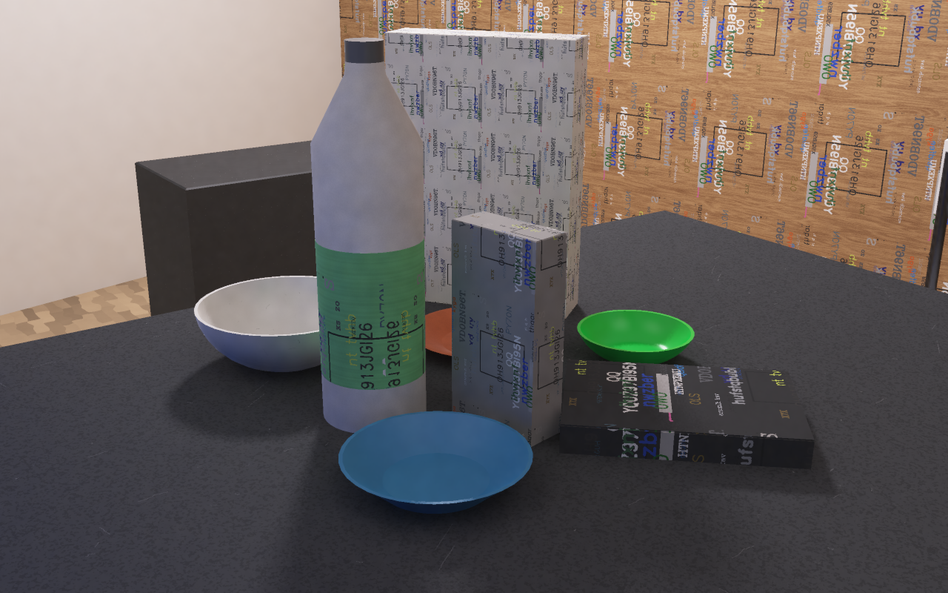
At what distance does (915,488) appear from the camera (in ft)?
2.563

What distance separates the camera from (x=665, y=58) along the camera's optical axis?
3584mm

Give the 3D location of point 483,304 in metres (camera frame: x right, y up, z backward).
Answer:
(0.007, -0.006, -0.837)

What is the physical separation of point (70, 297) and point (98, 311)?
0.215 m

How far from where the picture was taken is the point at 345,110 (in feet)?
2.588

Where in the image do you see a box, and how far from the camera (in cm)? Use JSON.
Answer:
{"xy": [508, 322], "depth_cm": 82.2}

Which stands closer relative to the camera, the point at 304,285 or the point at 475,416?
the point at 475,416

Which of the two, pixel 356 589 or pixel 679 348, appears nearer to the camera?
pixel 356 589

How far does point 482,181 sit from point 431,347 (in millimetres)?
198

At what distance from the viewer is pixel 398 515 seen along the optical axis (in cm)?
74.2

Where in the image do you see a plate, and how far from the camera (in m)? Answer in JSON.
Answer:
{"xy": [435, 459], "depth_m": 0.810}

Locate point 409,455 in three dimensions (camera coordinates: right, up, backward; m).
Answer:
(-0.050, -0.124, -0.816)

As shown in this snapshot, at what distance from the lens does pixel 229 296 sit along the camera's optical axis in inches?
40.90

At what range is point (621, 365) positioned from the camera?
0.933 meters

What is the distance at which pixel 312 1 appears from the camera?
4462 mm

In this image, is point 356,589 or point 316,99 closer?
point 356,589

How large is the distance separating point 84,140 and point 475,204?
10.190 ft

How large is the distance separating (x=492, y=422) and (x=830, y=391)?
327 mm

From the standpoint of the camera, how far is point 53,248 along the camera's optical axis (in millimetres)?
3827
